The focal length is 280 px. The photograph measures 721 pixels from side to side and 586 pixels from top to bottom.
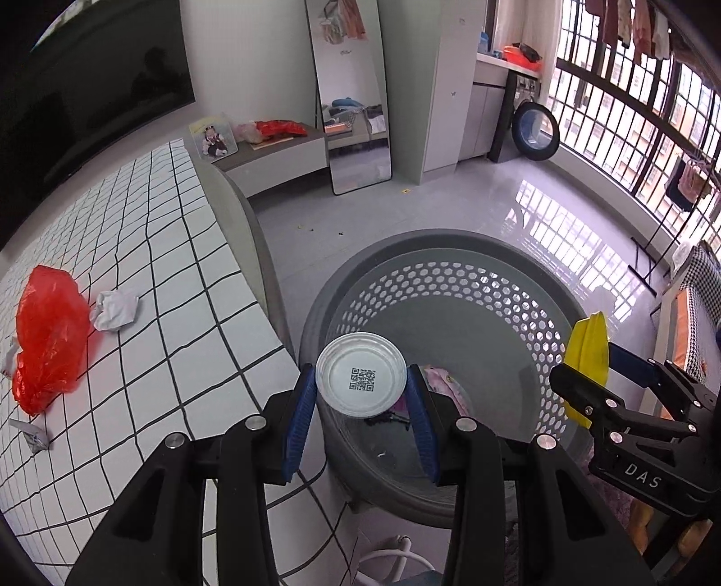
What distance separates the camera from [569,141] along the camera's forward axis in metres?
1.81

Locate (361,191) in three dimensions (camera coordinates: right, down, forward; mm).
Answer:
(3, -650, 1540)

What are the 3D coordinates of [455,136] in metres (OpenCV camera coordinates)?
(0.598, -1.047, 1.446)

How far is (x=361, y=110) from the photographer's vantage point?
1254mm

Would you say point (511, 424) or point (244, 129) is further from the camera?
point (244, 129)

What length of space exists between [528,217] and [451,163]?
0.63m

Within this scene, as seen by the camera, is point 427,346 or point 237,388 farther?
point 427,346

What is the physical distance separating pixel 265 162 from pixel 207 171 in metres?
0.98

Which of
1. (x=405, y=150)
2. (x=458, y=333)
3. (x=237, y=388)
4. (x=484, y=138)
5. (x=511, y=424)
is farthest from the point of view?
(x=484, y=138)

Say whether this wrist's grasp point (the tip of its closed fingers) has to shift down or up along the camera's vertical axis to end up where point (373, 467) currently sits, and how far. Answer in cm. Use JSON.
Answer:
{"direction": "down", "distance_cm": 6.7}

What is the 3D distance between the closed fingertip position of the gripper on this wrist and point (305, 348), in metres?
0.07

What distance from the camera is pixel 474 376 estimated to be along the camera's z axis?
1.213 ft

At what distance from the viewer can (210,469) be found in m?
0.06

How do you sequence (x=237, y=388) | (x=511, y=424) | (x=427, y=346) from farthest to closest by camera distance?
1. (x=427, y=346)
2. (x=511, y=424)
3. (x=237, y=388)

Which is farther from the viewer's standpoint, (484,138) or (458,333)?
(484,138)

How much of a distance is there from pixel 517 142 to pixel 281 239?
1.86 m

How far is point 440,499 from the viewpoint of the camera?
0.437ft

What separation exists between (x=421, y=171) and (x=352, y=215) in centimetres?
55.1

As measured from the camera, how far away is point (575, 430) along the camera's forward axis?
0.515 ft

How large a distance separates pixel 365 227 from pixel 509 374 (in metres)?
1.14

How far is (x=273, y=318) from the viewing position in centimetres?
17.9

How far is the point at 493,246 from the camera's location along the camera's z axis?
258 mm

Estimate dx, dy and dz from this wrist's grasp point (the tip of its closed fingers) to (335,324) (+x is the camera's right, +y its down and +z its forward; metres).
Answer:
(-0.021, -0.016, 0.102)

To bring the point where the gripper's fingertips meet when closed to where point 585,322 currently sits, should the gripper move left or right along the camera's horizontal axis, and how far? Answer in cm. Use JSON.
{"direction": "right", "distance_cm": 14.3}

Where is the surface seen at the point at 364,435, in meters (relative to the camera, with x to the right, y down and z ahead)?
(0.006, 0.197, 0.376)

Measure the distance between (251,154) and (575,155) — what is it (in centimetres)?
270.3

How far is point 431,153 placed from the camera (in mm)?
1454
